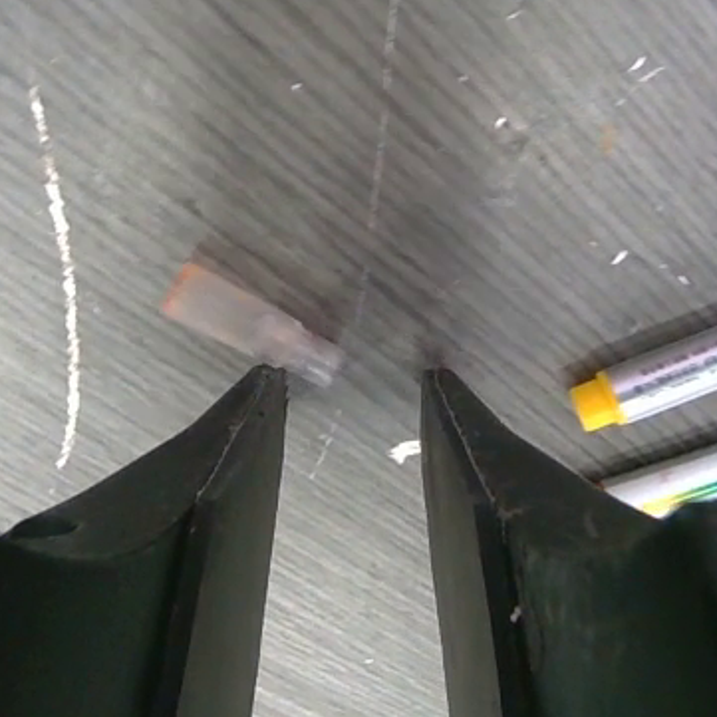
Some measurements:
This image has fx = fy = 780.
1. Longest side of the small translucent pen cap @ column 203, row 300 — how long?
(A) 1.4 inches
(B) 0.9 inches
A
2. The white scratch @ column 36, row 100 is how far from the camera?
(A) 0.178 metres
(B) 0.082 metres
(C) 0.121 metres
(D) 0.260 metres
C
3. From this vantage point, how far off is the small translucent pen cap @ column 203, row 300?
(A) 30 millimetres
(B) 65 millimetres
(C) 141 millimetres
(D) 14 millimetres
C
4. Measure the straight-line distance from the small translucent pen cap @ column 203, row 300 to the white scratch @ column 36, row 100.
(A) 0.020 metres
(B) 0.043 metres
B
